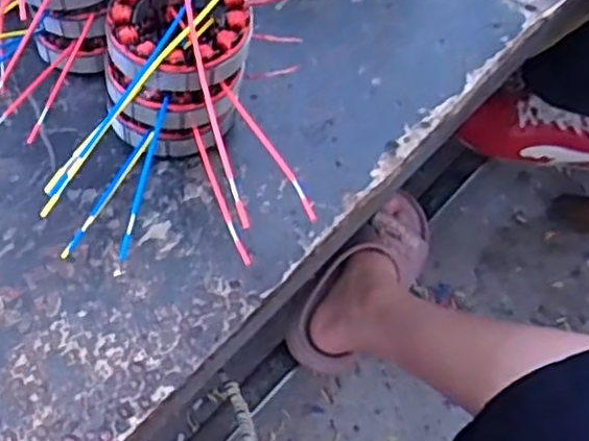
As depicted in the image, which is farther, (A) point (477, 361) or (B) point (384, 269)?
(B) point (384, 269)

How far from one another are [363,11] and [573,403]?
31.1 cm

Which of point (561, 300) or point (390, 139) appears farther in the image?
point (561, 300)

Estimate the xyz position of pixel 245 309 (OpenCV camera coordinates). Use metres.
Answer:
(-0.030, 0.051, 0.408)

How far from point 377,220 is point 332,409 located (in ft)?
0.874

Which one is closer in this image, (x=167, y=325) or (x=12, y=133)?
(x=167, y=325)

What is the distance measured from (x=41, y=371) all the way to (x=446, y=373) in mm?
392

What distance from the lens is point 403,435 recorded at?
0.943 m

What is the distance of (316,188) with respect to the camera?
0.463m

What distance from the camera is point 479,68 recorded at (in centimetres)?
53.4

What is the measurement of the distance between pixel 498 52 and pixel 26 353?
1.290 ft

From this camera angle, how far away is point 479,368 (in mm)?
626

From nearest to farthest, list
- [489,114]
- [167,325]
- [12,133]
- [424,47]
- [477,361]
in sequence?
1. [167,325]
2. [12,133]
3. [424,47]
4. [477,361]
5. [489,114]

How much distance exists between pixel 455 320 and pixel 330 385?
13.11 inches

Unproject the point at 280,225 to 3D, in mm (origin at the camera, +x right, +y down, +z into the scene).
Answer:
(-11, 3, 442)

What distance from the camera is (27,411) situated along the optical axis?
0.356 m

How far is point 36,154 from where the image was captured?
44.7cm

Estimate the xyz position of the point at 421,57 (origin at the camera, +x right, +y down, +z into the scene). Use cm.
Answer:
(8.8, -12.0, 53.4)

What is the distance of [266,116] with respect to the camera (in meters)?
0.493

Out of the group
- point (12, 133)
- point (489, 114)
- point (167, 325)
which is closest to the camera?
point (167, 325)

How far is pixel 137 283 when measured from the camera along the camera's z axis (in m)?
0.407

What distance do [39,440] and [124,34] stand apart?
0.755 ft

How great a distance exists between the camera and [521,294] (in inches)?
42.00
